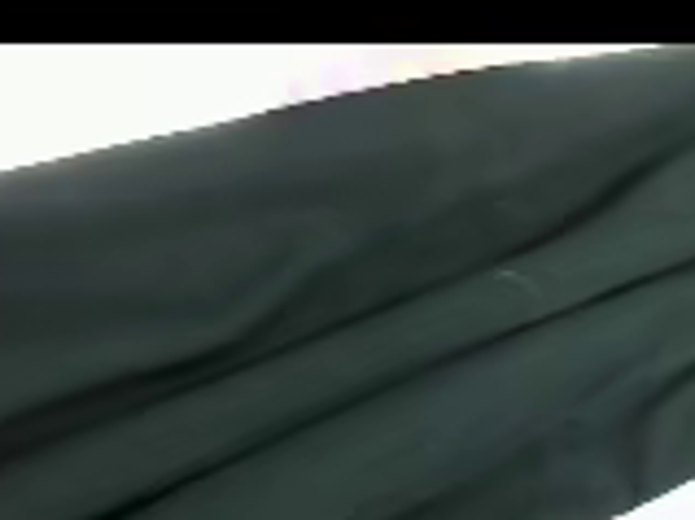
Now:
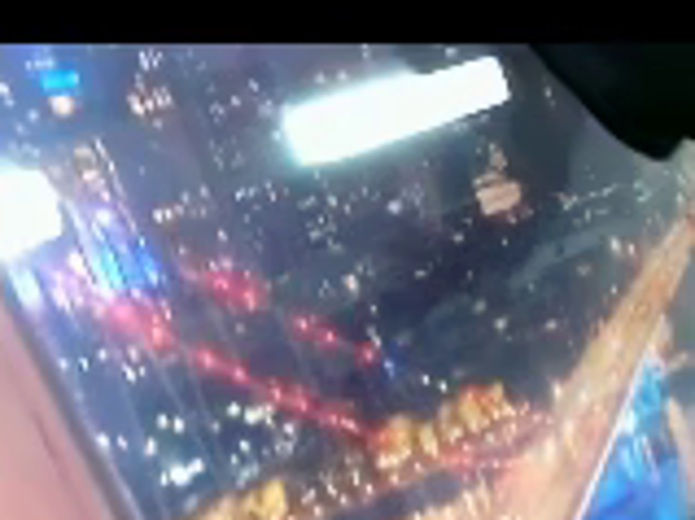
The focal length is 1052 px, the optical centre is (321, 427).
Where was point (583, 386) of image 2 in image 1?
out of view
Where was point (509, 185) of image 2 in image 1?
out of view
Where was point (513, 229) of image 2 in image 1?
out of view
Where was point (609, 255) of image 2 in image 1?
out of view
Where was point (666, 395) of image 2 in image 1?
out of view
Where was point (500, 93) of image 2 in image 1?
out of view
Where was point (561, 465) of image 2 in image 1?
out of view
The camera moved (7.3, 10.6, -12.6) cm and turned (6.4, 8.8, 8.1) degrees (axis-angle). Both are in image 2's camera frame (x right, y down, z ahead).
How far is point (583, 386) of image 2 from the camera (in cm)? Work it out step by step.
Match in image 1: out of view, so can't triangulate
Depth ≈ 83.4 cm
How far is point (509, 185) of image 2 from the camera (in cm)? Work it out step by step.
Match in image 1: out of view, so can't triangulate
Depth ≈ 80.1 cm
